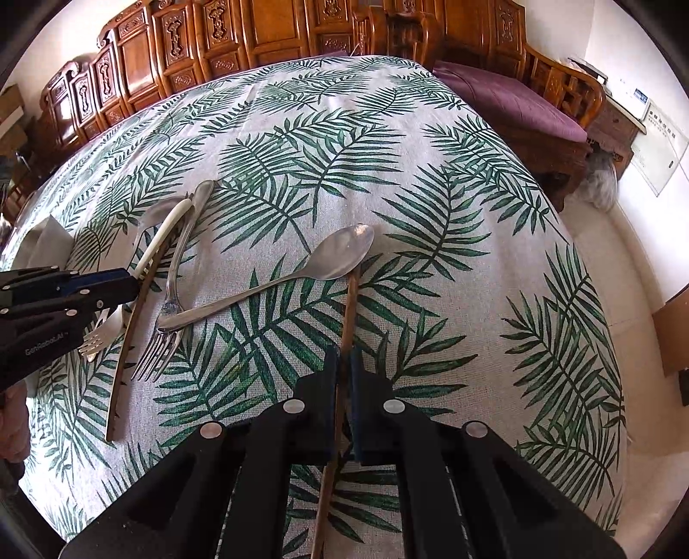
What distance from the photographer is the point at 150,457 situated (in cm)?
10.1

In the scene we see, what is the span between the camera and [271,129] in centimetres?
24.2

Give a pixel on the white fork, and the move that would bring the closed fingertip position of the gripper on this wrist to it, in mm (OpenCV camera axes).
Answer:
[161, 234], offset (-137, -78, 33)

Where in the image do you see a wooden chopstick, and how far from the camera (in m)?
(351, 309), 0.141 m

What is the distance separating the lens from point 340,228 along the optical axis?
16.8 centimetres

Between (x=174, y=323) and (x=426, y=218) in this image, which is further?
(x=426, y=218)

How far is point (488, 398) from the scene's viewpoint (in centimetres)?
11.4

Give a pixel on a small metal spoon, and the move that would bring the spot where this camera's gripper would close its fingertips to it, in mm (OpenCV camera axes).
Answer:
(345,252), offset (0, -58, 21)

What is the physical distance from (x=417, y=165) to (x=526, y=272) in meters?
0.121

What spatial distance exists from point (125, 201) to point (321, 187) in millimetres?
231

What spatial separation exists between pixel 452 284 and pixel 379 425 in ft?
0.325

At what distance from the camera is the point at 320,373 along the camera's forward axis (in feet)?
0.331

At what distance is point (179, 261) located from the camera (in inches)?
6.43

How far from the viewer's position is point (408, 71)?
346 mm

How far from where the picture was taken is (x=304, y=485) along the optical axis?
0.327 ft

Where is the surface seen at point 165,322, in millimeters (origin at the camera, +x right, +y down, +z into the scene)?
(-113, 21, 141)

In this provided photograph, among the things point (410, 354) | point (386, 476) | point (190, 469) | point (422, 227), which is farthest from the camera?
point (422, 227)

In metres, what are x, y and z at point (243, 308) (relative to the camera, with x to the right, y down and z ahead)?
(-0.057, 0.010, 0.145)

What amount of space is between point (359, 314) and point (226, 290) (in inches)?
3.19

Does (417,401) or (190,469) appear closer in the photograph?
(190,469)
